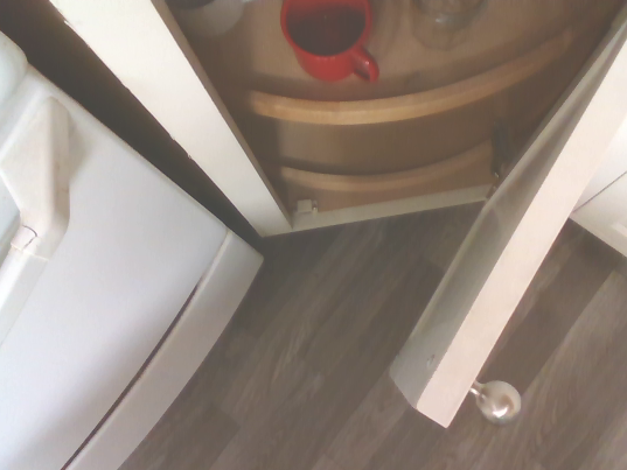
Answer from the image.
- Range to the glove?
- not in frame
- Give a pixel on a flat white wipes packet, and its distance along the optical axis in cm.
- not in this picture
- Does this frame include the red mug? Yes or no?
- yes
